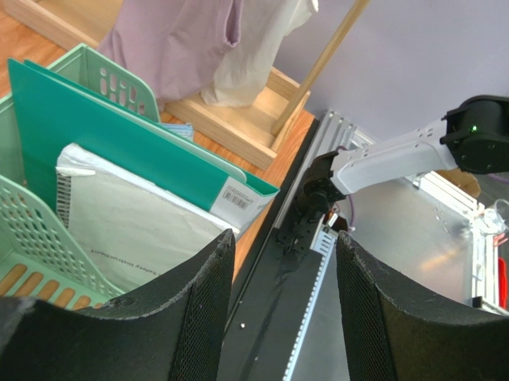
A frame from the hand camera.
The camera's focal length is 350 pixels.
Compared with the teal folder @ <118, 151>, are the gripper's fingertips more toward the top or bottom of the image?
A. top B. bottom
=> B
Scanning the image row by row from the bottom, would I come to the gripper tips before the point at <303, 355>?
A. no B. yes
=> A
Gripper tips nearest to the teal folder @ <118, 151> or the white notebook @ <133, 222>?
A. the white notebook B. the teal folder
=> B
